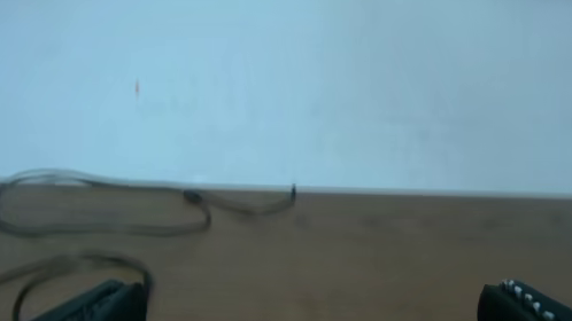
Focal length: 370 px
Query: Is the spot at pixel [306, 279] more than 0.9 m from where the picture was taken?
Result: No.
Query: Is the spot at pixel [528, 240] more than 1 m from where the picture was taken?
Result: No.
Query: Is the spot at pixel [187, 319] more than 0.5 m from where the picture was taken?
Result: No.
